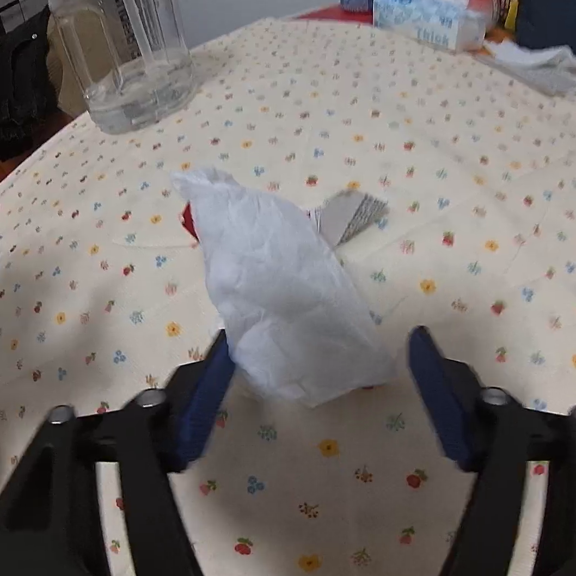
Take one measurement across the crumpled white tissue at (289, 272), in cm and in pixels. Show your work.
Real size ≈ 4.7 cm
Edge pixels: (216, 308), (334, 252)
Apparent size = √((334 - 216)² + (308 - 252)²) = 131 px
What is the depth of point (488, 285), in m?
0.15
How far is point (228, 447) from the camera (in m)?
0.11
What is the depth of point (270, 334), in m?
0.11
